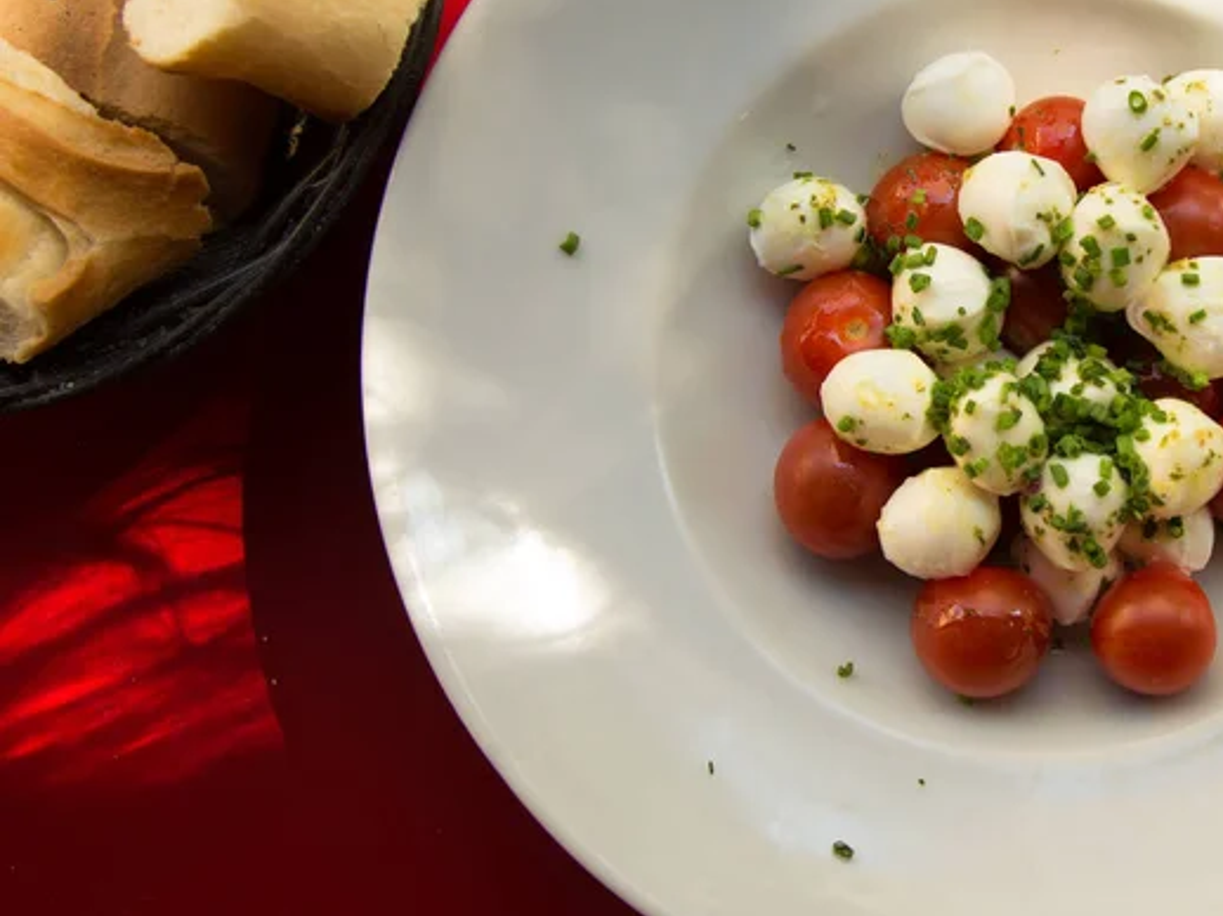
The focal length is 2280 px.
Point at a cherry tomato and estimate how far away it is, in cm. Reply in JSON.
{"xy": [983, 631], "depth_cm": 41.9}
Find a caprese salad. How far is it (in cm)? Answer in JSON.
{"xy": [1061, 362], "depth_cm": 43.0}
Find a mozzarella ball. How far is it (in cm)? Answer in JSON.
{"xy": [1200, 317], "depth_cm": 42.4}
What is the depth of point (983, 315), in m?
0.43
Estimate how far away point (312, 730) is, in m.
0.47
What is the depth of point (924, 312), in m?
0.43
